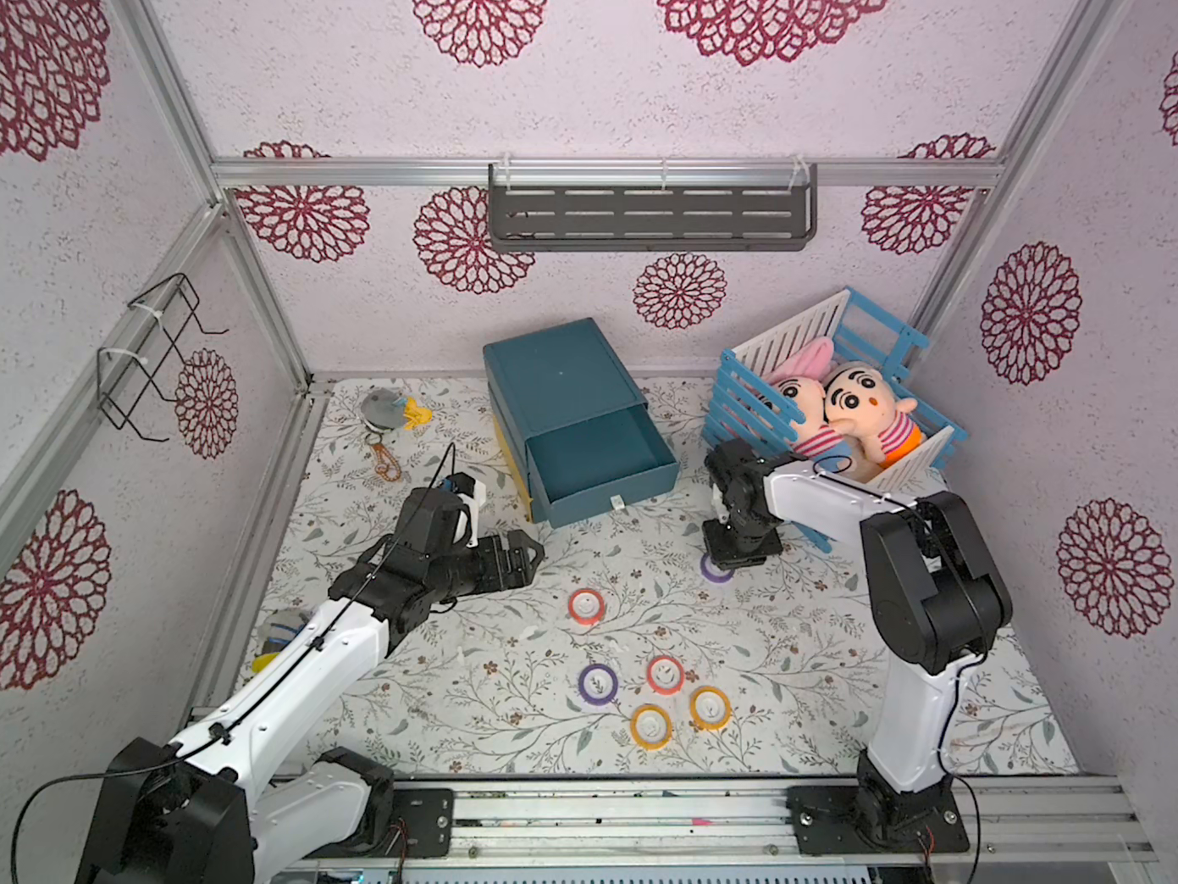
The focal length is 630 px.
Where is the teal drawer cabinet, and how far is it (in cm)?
(577, 430), 86.4 cm
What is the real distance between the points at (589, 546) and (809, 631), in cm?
34.7
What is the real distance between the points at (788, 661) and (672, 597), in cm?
18.1
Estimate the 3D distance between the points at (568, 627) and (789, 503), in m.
0.392
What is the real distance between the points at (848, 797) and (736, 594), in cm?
28.5
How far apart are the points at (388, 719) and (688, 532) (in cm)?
51.9
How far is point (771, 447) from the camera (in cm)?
98.4
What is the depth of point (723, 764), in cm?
80.2
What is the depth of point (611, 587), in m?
0.956
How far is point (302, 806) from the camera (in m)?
0.552
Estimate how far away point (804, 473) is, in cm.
69.8
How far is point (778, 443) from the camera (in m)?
0.971
